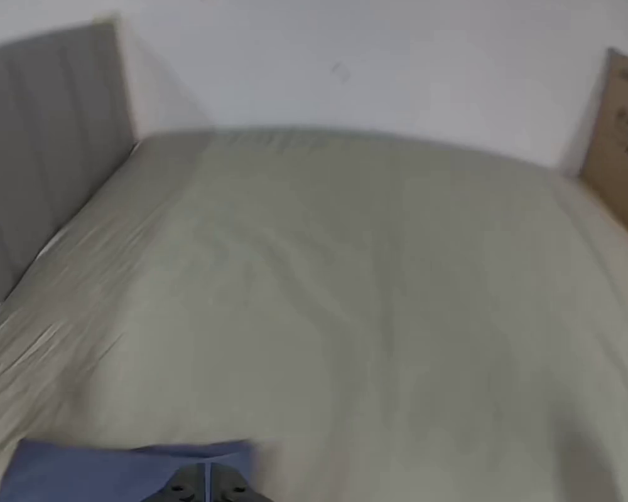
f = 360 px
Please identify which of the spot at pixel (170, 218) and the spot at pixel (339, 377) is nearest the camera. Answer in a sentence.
That's the spot at pixel (339, 377).
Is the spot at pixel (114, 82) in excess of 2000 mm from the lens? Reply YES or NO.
NO.
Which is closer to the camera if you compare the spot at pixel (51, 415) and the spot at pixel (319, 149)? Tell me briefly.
Should be the spot at pixel (51, 415).
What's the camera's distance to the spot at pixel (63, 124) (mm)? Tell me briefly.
About 537 mm.
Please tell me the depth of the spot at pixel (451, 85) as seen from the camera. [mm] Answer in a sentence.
Its depth is about 957 mm.
